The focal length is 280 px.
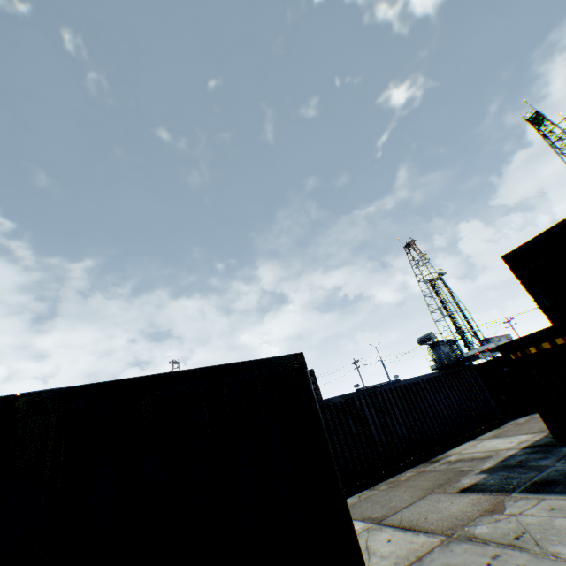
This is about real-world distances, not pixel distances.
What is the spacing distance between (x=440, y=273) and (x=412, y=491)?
66631 mm

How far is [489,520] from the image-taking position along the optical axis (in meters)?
5.05

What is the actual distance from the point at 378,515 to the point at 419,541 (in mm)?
2111

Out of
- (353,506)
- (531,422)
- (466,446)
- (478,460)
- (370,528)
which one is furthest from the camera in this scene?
(531,422)

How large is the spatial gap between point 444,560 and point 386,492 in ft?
15.7

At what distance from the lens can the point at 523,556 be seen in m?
3.83

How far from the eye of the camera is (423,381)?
13.1 m

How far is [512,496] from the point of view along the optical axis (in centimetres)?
572

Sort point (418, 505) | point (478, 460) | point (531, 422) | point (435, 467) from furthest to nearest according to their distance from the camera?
point (531, 422) → point (435, 467) → point (478, 460) → point (418, 505)

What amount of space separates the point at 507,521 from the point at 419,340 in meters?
26.4

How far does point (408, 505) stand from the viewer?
6.92m

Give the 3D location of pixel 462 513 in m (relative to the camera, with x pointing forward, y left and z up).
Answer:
(5.63, -3.58, -4.58)

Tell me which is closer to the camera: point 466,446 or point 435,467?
point 435,467

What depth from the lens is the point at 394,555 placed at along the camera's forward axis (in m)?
4.81

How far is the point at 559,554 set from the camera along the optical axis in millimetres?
3654

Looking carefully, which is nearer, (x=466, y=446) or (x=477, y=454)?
(x=477, y=454)

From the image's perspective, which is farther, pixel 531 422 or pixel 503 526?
pixel 531 422

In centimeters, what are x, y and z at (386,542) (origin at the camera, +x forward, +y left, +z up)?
(537, -195, -492)

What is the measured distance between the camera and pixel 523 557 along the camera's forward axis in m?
3.81

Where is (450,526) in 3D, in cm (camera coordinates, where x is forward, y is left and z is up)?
(524, -310, -451)

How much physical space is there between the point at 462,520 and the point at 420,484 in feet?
10.9

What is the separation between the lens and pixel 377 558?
4.89 m

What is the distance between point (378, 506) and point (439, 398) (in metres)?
7.22
